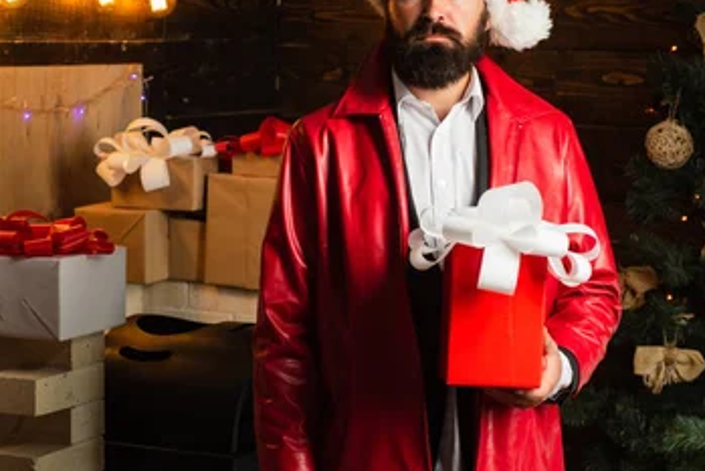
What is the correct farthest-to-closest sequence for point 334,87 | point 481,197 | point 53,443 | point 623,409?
point 334,87 → point 623,409 → point 53,443 → point 481,197

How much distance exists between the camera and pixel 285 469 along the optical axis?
2.39m

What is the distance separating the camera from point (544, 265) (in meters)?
2.26

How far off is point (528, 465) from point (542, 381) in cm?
16

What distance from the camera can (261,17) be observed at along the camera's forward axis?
5.32m

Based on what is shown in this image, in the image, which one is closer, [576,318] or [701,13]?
[576,318]

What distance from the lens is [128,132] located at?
4.13m

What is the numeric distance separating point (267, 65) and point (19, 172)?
1388 millimetres

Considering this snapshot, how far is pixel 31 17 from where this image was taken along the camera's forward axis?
13.9 feet

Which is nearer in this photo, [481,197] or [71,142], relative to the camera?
[481,197]

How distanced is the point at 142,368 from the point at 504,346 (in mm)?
1440

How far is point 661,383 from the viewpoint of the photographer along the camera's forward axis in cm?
412

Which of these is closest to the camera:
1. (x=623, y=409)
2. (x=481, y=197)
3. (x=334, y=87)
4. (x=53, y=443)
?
(x=481, y=197)

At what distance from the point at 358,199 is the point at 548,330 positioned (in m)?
0.33

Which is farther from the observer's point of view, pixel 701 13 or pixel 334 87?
pixel 334 87

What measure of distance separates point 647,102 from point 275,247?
8.70ft

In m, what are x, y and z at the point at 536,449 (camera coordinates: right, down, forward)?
(0.26, 0.30, 2.40)

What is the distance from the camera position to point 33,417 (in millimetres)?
3446

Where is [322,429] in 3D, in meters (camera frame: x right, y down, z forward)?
(-0.04, 0.28, 2.46)

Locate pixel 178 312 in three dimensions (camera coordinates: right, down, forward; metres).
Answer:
(-0.42, 0.18, 4.15)

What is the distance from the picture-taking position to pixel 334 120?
248 cm

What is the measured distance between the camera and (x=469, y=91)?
2.50m

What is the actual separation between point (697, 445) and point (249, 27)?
204cm
